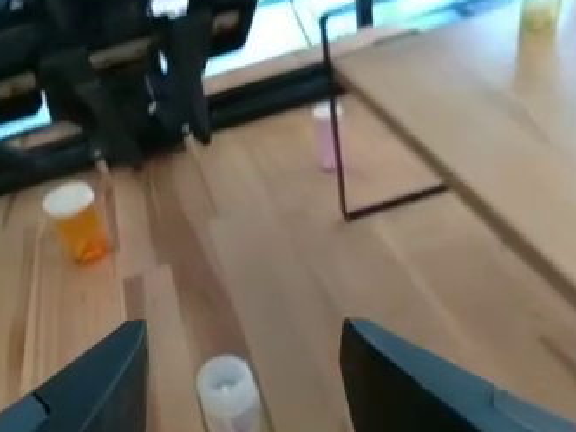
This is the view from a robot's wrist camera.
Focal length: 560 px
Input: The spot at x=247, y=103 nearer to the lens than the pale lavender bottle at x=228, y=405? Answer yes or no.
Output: no
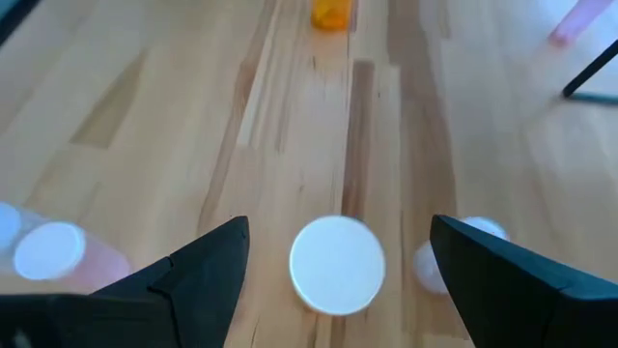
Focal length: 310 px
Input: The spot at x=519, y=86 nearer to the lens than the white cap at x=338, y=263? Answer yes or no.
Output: no
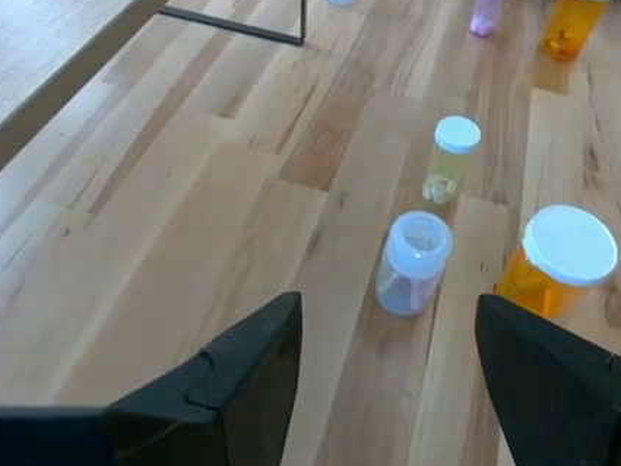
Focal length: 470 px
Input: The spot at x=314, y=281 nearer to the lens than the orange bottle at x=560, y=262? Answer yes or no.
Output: no
